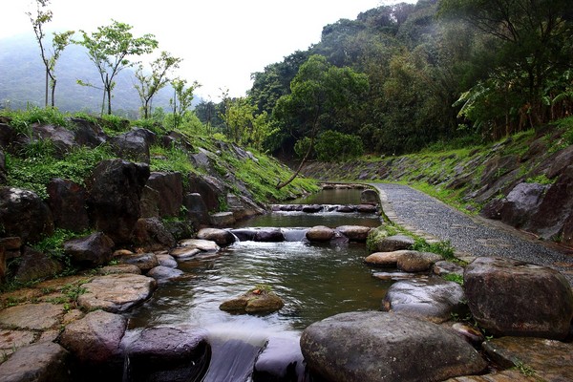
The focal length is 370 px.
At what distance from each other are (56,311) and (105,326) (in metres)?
0.95

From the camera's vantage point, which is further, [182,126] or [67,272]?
[182,126]

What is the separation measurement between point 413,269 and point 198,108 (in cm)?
7069

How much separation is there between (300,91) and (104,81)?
11.3 meters

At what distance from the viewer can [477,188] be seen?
14.5 m

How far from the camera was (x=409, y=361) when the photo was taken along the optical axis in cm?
350

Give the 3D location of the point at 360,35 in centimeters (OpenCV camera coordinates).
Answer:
(1061, -2225, 5256)

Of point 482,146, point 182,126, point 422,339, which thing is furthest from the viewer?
point 182,126

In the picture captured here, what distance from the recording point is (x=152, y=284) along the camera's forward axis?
6562mm

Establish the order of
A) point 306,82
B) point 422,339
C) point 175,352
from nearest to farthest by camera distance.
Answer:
point 422,339
point 175,352
point 306,82

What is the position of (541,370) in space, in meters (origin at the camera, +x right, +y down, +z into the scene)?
(2.34, 1.65, 3.37)

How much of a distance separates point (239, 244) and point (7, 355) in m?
7.11

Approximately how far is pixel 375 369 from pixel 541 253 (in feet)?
17.0

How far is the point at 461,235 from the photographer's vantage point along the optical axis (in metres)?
8.83

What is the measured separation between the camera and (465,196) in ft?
48.9

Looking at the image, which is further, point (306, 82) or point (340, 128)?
point (340, 128)

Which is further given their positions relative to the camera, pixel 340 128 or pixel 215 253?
pixel 340 128

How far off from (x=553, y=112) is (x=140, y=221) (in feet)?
54.2

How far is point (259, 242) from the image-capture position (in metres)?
11.0

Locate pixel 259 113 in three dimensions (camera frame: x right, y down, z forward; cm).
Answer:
(-415, -1187, 5591)

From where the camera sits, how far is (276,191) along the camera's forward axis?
22.1 metres

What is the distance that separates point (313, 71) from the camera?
18.0 meters

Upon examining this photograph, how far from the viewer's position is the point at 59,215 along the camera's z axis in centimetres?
732
